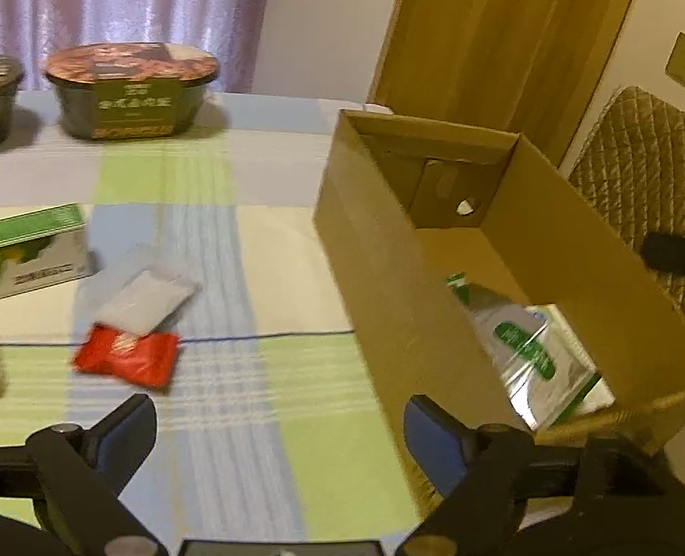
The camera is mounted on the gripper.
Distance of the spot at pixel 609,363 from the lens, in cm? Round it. 40 cm
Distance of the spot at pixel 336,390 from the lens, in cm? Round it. 37 cm
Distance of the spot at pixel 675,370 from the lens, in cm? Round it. 33 cm
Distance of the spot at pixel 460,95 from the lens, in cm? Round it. 84 cm
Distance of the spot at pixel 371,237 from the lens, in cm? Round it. 38 cm
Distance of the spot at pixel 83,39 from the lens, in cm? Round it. 128 cm
